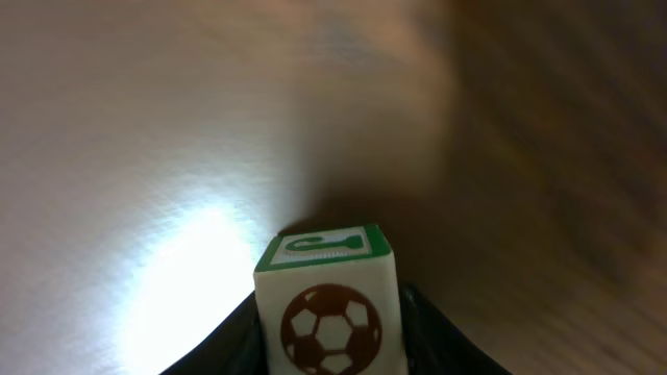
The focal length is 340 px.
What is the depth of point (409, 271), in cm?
10.1
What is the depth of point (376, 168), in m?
0.10
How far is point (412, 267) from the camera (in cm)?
10.1
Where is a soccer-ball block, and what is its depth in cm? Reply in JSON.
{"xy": [325, 272], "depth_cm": 7.1}
